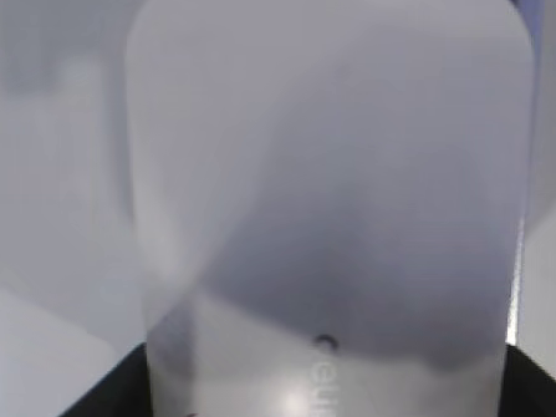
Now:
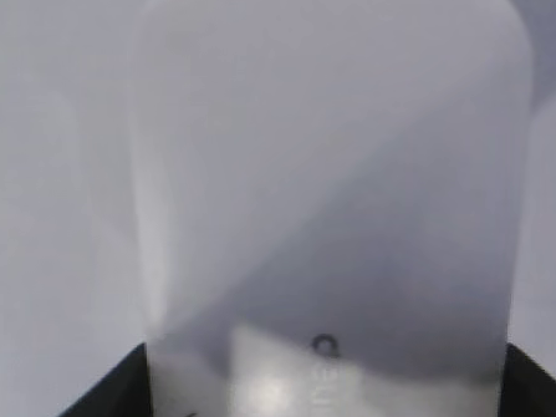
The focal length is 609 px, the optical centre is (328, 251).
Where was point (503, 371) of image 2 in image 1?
on the gripper
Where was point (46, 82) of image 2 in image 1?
out of view
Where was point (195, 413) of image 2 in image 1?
moved
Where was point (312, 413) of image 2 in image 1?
moved
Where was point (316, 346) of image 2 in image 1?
moved
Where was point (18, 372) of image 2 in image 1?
out of view
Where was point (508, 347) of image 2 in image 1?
on the gripper
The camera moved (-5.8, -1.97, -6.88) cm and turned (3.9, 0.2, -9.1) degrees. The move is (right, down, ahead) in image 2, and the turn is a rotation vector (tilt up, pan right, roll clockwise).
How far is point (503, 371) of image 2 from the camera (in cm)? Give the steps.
Match in image 1: it moves with the camera, so can't triangulate
Estimated depth ≈ 10.4 cm
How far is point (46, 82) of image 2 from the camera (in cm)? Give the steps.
Match in image 1: out of view, so can't triangulate
Estimated depth ≈ 18.4 cm
